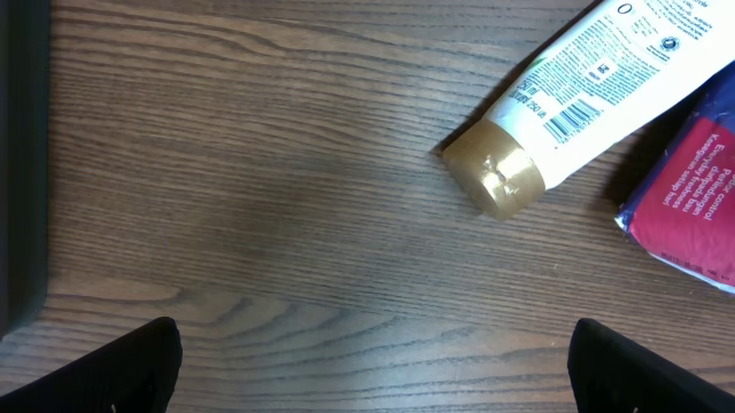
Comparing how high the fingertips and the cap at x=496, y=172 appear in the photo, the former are lower.
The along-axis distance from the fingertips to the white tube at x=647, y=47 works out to 11.5cm.
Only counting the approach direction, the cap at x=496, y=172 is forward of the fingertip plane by 8.9cm.
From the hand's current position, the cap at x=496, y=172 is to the right.
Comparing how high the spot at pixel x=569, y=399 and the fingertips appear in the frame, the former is lower.
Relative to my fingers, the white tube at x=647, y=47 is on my right.
